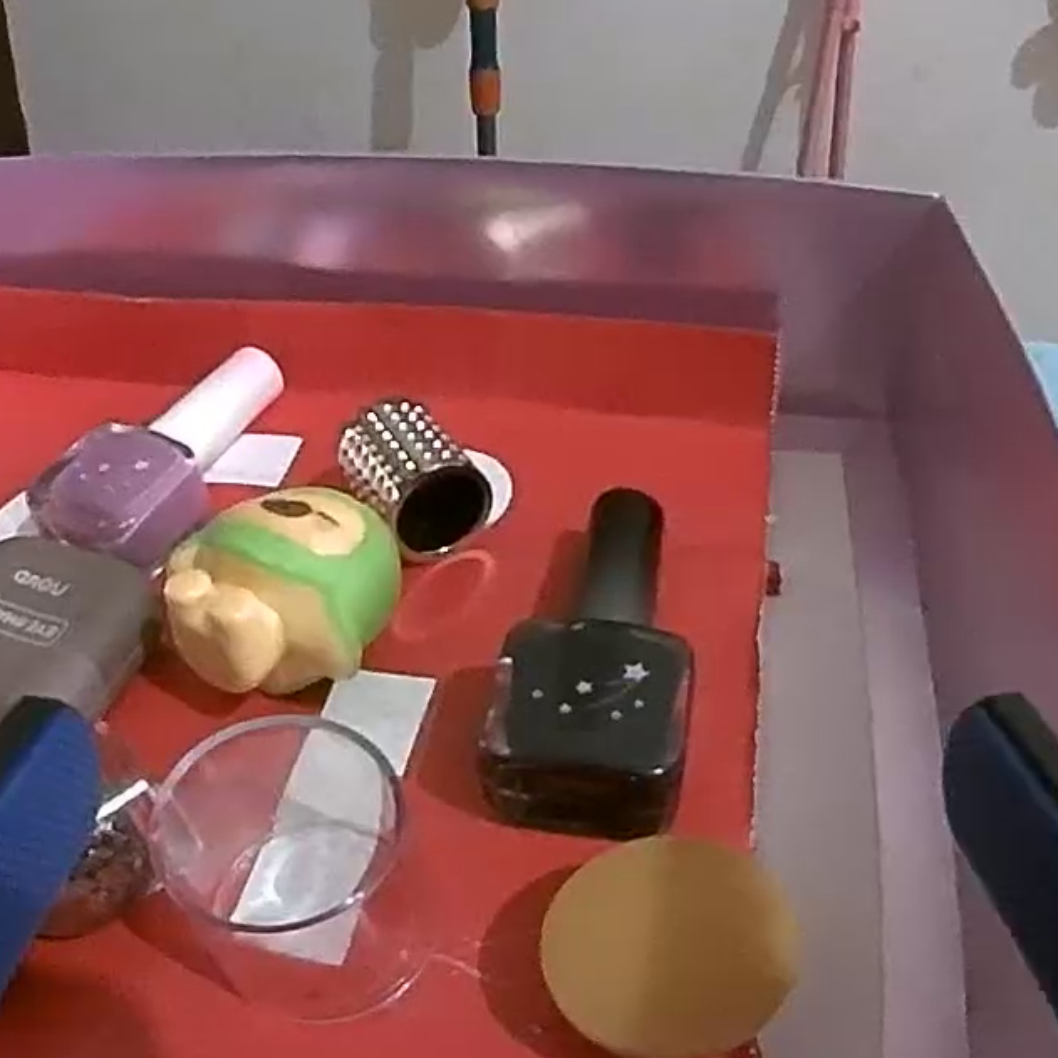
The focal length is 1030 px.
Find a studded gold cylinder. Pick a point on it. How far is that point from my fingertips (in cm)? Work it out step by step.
Where the fingertips would meet: pixel (525, 693), depth: about 12.9 cm
Studded gold cylinder: pixel (398, 453), depth: about 22.2 cm
Ahead = object depth - fingertip depth = 22.2 - 12.9 = 9.3 cm
Right of the fingertips: about -2.7 cm
Down from the fingertips: about -2.7 cm
Distance = sqrt(ahead^2 + right^2 + down^2) = sqrt(9.3^2 + (-2.7)^2 + (-2.7)^2) = 10.1 cm
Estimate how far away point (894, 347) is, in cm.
25.1
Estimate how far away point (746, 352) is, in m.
0.250
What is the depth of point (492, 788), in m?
0.167
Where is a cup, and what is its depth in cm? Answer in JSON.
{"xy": [277, 825], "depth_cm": 17.0}
